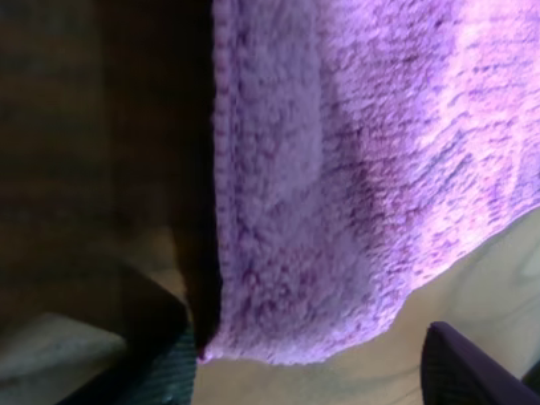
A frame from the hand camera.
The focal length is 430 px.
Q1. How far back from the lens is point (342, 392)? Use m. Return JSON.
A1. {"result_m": 0.161}

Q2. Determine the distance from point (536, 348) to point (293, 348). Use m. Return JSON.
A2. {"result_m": 0.395}

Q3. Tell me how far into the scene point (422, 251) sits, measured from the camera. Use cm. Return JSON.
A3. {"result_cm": 11.8}

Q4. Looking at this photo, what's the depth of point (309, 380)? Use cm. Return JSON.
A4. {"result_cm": 14.2}

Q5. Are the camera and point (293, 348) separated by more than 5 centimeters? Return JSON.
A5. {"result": true}

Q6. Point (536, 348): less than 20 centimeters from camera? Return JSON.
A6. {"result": false}

